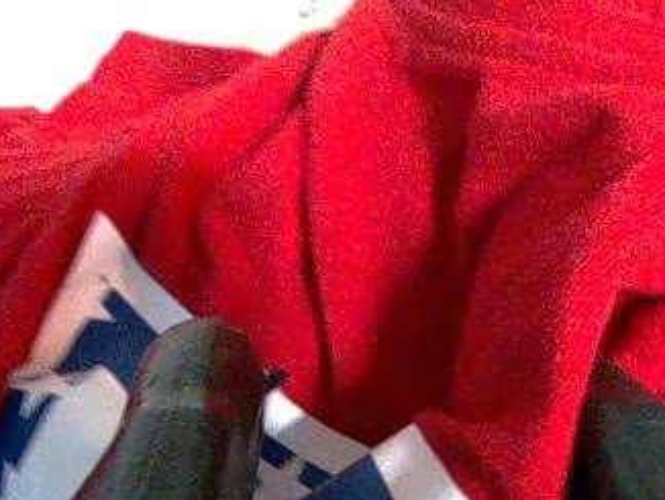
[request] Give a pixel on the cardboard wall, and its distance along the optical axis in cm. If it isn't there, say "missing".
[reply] missing
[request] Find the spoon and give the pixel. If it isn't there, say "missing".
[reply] missing
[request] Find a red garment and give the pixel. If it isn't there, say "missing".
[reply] [517, 121]
